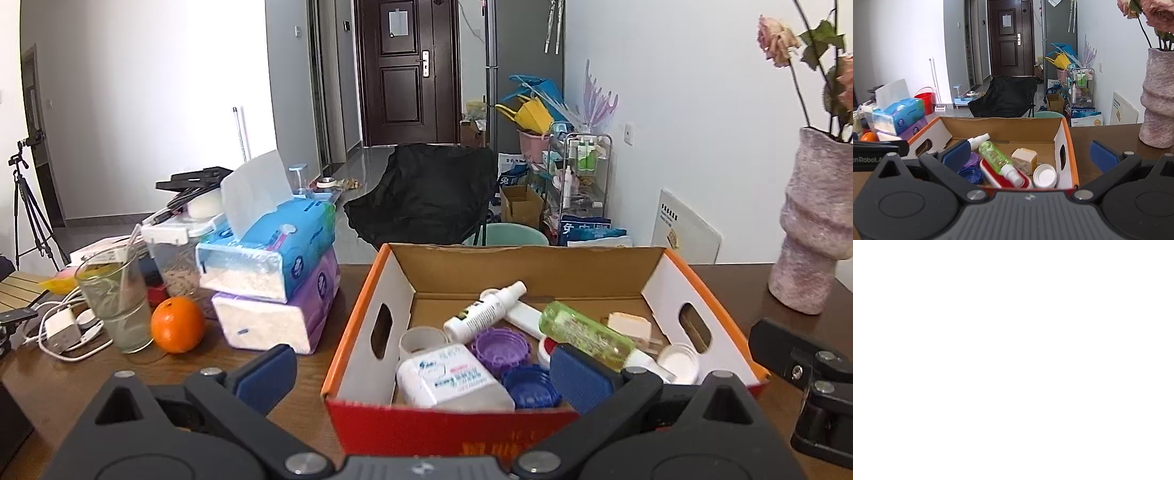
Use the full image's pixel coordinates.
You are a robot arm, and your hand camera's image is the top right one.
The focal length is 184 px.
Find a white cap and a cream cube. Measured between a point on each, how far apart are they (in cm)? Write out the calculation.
White cap: pixel (1045, 176), depth ≈ 28.7 cm
Cream cube: pixel (1024, 158), depth ≈ 31.9 cm
Difference across the image ≈ 4.1 cm
Depth difference = 31.9 - 28.7 = 3.2 cm
Total distance = sqrt(difference across the image^2 + depth difference^2) = sqrt(4.1^2 + 3.2^2) = 5.2 cm
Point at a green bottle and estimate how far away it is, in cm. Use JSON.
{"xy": [994, 153], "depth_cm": 30.1}
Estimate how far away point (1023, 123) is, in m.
0.422
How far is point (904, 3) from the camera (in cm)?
213.2
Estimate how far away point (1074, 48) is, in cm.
273.4
